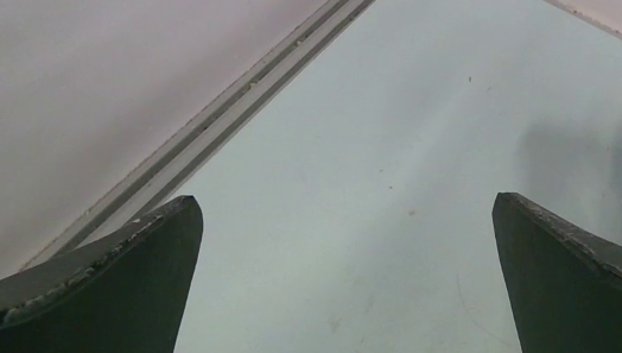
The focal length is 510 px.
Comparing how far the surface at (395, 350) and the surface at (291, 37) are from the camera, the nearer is the surface at (395, 350).
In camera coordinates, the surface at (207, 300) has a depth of 391 mm.
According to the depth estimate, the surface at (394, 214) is 433 mm from the camera.
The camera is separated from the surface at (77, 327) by 88 mm.
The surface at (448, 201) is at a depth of 441 mm.
